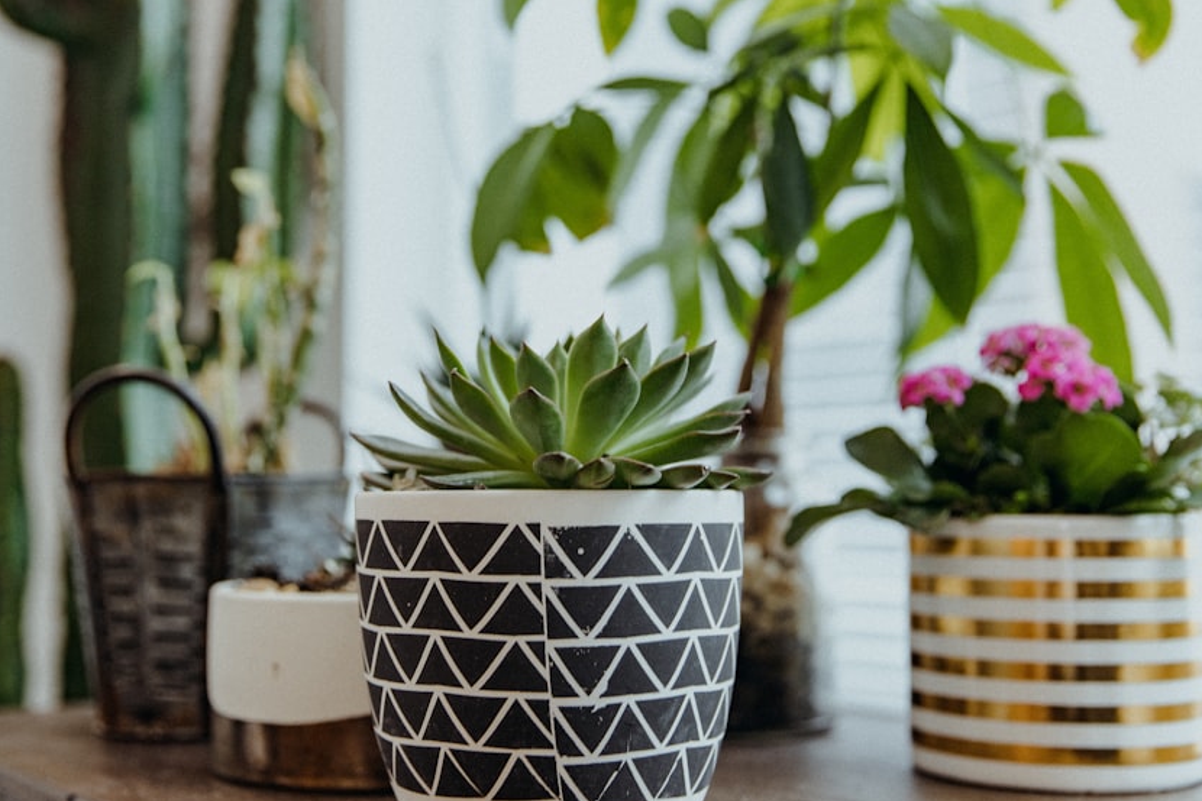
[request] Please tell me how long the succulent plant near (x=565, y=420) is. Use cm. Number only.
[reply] 13.4
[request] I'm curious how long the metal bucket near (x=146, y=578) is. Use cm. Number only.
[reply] 16.7
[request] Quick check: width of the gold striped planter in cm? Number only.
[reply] 12.0
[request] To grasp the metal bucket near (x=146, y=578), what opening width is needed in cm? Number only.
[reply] 6.5
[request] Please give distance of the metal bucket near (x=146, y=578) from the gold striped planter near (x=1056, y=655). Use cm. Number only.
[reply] 39.9
